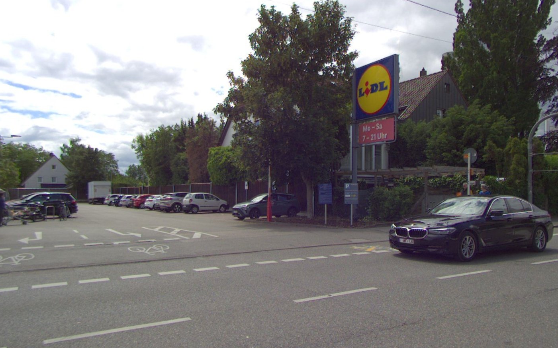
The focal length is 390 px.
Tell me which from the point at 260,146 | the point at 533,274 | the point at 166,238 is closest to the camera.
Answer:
the point at 533,274

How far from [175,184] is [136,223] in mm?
25464

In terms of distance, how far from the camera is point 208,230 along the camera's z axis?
13.9 meters

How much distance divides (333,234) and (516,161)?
13587mm

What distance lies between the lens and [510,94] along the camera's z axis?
4372 centimetres

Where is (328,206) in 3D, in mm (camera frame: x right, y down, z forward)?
(2900, 1826, 23008)

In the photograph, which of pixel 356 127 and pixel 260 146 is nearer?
pixel 260 146

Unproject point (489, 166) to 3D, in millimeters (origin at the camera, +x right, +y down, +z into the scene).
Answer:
(12832, -460, 24356)

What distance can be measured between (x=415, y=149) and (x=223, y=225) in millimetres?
16769

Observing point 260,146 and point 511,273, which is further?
point 260,146

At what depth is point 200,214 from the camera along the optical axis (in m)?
25.8

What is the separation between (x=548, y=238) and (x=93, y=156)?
250 ft

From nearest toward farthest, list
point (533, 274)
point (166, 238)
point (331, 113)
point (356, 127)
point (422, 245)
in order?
1. point (533, 274)
2. point (422, 245)
3. point (166, 238)
4. point (356, 127)
5. point (331, 113)

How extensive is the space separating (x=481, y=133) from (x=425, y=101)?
31.9 feet

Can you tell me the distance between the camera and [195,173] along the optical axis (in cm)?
3953

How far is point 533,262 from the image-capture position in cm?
821

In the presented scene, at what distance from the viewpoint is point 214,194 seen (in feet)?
102

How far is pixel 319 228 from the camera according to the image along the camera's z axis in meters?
14.4

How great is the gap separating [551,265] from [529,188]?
16.9 meters

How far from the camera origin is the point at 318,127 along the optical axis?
21746mm

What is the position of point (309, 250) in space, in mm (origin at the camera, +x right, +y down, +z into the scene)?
(776, 1879, 10039)

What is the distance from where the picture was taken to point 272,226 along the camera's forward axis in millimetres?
15282
